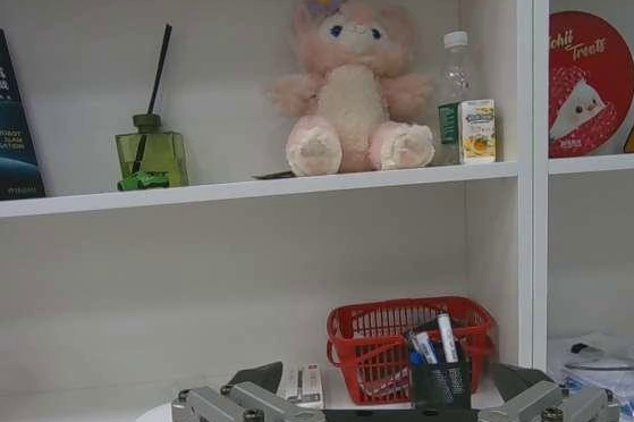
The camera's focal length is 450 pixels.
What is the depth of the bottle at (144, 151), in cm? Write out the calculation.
Physical size ~ 10.0 cm
Opposite edges: (118, 154), (184, 148)
Size in the image = sqrt((184 - 118)**2 + (154 - 148)**2) = 66 px
Distance = focal length * physical size / size in the image = 450 * 10.0 / 66 = 68.2 cm
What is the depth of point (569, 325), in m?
0.840
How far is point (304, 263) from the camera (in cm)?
78.5
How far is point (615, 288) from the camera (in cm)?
83.2
